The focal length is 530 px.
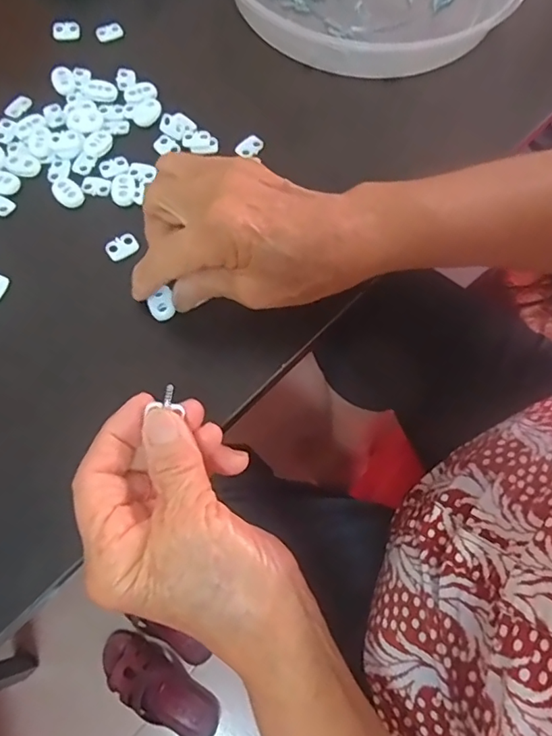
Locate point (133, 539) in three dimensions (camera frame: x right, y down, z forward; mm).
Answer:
(-56, 68, 209)

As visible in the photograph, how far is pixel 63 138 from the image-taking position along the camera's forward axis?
1.139 ft

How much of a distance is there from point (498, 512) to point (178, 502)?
20.4cm

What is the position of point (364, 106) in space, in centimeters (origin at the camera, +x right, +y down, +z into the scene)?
(6.6, -19.7, 39.8)

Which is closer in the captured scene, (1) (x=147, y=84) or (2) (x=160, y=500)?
(2) (x=160, y=500)

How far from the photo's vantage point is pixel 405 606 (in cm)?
34.2

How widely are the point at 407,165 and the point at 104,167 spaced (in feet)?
0.756

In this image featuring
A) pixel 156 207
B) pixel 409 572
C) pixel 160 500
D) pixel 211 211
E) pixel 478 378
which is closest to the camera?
pixel 160 500

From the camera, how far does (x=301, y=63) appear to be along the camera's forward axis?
0.388 metres

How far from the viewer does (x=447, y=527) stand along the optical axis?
341 mm

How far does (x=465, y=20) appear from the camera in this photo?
41.9 cm

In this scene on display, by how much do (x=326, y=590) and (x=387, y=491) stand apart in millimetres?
180

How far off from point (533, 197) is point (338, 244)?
4.12 inches

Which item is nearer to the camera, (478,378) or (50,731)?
(478,378)

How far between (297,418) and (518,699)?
83.3 centimetres

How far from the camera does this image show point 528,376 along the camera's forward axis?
51.5 cm

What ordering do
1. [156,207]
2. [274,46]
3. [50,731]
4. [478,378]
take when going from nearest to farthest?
[156,207] → [274,46] → [478,378] → [50,731]

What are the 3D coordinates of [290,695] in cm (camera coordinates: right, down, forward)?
(0.6, 12.9, 20.9)

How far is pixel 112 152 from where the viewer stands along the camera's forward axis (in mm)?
354

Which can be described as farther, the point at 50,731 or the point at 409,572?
the point at 50,731

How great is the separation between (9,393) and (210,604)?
0.623ft

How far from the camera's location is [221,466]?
0.259 metres

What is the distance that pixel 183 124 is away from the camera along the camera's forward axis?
1.181ft
